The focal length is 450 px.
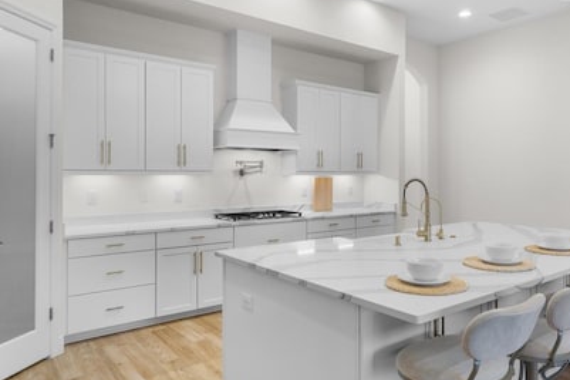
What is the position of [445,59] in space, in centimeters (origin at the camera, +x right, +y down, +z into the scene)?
(250, -203, 662)

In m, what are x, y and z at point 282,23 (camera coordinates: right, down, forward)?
(-0.01, -1.67, 4.48)

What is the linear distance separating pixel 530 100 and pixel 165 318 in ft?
16.5

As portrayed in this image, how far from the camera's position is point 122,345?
12.0ft

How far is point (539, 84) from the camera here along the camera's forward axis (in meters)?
5.40

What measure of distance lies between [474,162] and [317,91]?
8.80 ft

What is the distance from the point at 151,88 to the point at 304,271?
280 centimetres

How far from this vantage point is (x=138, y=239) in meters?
3.90

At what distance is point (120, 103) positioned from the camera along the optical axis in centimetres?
405

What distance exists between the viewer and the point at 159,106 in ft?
13.9

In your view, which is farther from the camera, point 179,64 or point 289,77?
point 289,77

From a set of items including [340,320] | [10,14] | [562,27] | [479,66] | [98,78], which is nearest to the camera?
[340,320]

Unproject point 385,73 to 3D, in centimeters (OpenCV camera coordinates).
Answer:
(133, -153, 569)

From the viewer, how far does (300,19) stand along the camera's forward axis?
15.1ft

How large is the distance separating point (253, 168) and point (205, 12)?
1.68 m

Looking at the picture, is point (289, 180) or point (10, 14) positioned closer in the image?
point (10, 14)

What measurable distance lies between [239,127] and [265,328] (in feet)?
8.74

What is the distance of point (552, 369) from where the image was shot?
2.63m

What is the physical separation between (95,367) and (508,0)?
542 cm

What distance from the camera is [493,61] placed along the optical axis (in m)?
5.94

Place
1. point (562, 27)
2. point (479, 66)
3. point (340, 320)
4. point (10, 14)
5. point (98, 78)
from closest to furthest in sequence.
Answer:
point (340, 320) < point (10, 14) < point (98, 78) < point (562, 27) < point (479, 66)

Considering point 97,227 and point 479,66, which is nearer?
point 97,227

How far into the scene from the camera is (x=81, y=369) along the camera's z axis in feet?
10.7
